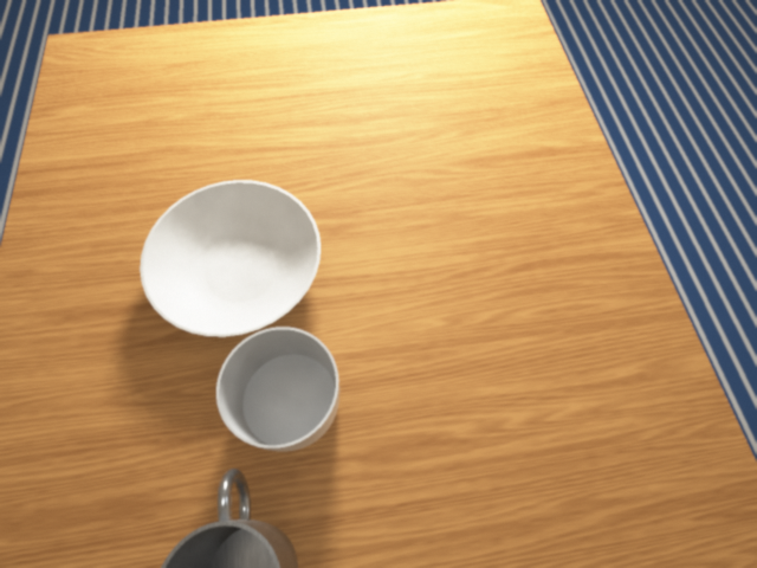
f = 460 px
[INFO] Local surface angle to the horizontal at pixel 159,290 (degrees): 55°
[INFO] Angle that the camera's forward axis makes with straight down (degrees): 25°
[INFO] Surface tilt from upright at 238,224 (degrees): 57°
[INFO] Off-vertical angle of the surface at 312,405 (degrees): 90°
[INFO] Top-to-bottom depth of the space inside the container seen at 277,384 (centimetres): 6.6 cm
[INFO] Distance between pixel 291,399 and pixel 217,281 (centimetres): 16.1 cm
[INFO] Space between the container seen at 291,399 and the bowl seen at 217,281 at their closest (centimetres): 1.4 cm
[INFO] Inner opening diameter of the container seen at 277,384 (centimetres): 10.1 cm
